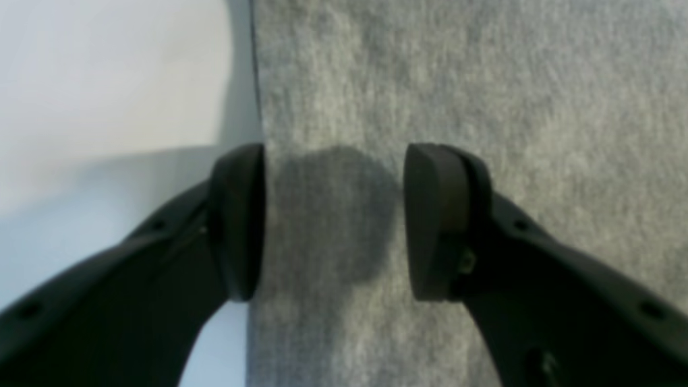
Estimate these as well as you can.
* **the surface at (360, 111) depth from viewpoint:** 0.131 m
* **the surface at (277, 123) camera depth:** 0.126 m
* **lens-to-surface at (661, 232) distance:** 0.147 m
